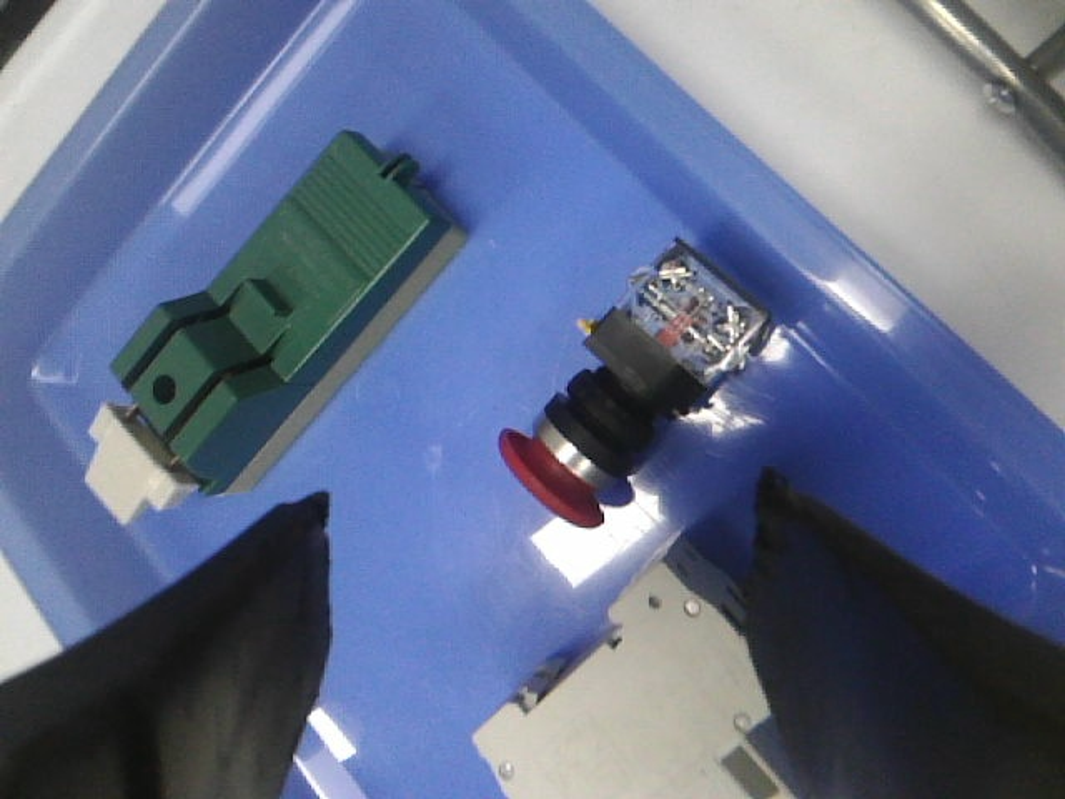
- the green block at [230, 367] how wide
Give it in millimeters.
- Approximately 50 mm.
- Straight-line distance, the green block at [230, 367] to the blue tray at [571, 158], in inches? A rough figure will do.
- Approximately 5 in.
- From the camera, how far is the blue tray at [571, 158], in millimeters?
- Approximately 255 mm.
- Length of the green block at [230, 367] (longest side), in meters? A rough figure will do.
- Approximately 0.11 m.
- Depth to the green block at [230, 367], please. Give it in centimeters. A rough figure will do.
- Approximately 24 cm.
